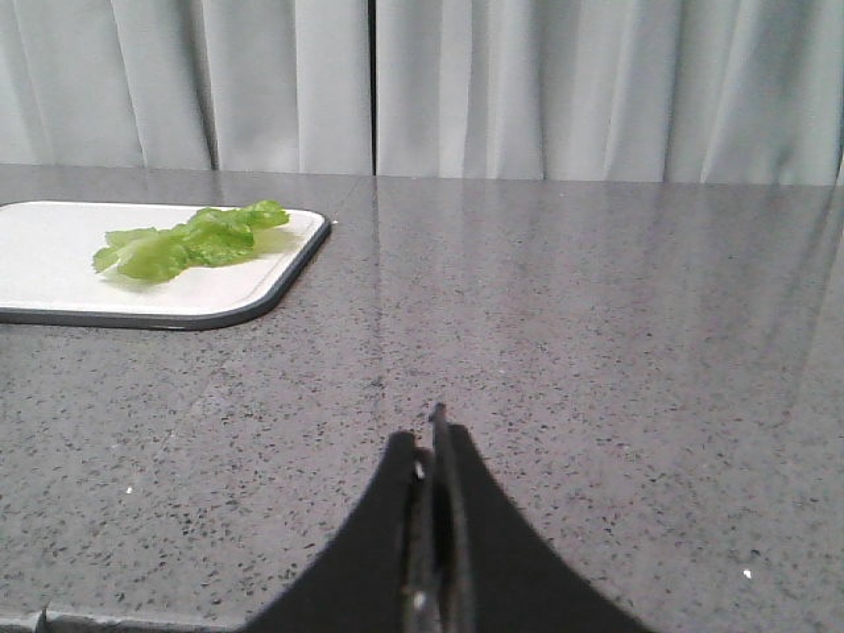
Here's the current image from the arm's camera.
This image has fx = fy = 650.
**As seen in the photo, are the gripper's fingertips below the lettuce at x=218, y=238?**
Yes.

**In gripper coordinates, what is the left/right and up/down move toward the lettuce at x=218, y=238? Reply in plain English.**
It's 152 millimeters left and 53 millimeters down in the gripper's frame.

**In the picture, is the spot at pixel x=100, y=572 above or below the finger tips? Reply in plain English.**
The spot at pixel x=100, y=572 appears below the finger tips in the picture.

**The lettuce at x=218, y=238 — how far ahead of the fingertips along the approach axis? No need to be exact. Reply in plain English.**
363 millimeters in the pointing direction.

